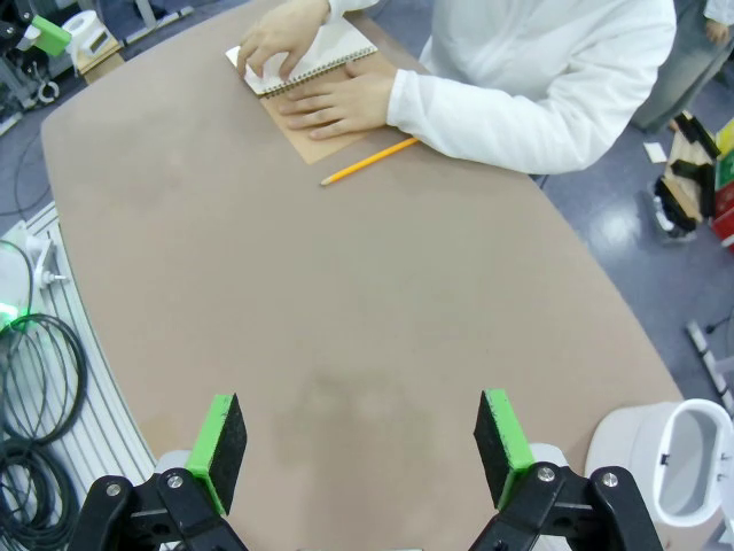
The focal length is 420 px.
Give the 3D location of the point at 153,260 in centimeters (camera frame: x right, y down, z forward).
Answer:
(-26.7, -3.0, 47.4)

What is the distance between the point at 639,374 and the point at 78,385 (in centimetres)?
83.2

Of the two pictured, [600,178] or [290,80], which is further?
[600,178]

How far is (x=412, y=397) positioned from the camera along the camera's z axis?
443 millimetres

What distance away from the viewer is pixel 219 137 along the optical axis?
0.53 metres

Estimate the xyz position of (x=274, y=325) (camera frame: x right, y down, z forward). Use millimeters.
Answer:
(-103, 47, 459)

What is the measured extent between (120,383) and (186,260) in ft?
0.56

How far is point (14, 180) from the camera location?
1466 mm

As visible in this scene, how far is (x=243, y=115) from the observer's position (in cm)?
54.6

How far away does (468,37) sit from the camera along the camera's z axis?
55.3 cm

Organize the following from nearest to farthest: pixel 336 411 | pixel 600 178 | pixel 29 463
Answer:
1. pixel 336 411
2. pixel 29 463
3. pixel 600 178

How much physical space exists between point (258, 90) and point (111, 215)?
0.903 ft

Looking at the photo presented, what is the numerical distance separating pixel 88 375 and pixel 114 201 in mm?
290

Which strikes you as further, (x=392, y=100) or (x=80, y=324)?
(x=80, y=324)

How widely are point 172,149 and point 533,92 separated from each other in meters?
0.53

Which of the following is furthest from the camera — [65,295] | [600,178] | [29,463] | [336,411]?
[600,178]

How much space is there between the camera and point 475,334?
0.47m

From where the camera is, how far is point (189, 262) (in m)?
0.47

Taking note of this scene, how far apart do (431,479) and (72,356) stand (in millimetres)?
584

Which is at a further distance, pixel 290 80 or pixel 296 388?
pixel 290 80

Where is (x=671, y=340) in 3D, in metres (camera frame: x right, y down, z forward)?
(1.298, 0.241, 1.432)

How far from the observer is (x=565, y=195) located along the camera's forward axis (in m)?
1.59

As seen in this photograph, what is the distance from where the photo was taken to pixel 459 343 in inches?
18.28
